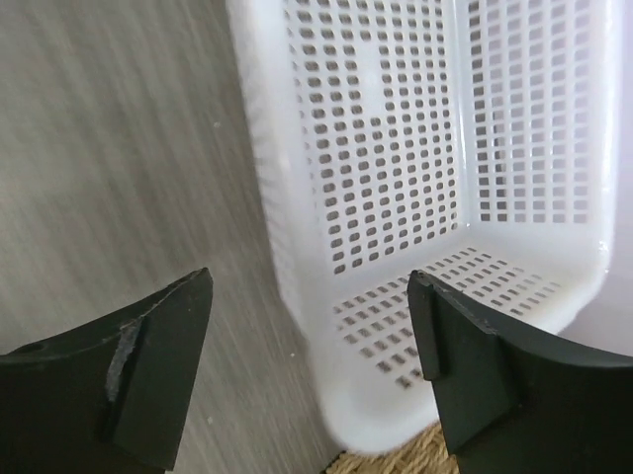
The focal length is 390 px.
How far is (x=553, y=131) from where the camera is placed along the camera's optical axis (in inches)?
11.37

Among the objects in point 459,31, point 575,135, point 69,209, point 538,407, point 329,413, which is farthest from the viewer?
point 459,31

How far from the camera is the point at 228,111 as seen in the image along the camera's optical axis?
21.7 cm

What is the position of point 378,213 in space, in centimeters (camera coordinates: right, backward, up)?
(4.4, -28.3, 1.7)

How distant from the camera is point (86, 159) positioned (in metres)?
0.18

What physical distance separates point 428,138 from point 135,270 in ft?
0.75

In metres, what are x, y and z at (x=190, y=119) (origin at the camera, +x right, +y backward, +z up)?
(-0.068, -0.206, 0.062)

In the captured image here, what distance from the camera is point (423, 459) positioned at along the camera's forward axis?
0.929ft

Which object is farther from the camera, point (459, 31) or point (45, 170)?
point (459, 31)

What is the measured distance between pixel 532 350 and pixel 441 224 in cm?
25.7

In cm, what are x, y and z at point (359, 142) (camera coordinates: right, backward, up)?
(2.8, -26.4, 6.4)

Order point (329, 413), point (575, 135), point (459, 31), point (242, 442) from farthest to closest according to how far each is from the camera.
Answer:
1. point (459, 31)
2. point (575, 135)
3. point (242, 442)
4. point (329, 413)

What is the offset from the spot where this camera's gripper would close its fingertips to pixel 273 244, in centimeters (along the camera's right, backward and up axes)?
(-2.5, -8.9, 1.3)

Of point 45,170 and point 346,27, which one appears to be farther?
point 346,27

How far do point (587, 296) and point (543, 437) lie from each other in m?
0.25

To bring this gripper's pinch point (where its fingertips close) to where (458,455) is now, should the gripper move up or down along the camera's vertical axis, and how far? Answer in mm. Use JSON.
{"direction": "down", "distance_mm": 43}

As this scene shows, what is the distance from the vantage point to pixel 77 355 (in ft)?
0.23

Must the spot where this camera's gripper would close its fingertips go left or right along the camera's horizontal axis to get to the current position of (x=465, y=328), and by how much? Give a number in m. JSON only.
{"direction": "right", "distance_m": 0.041}

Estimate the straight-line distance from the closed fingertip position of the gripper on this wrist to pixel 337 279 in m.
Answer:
0.12

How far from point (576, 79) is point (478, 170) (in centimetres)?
9.3

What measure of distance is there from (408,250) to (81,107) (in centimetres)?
23.0

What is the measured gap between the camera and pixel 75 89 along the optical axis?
0.18 m

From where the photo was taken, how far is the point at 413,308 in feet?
0.51

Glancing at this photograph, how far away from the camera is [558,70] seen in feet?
0.93

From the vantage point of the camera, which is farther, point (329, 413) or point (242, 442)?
point (242, 442)

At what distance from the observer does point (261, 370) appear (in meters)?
0.25

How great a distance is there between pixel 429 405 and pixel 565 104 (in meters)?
0.24
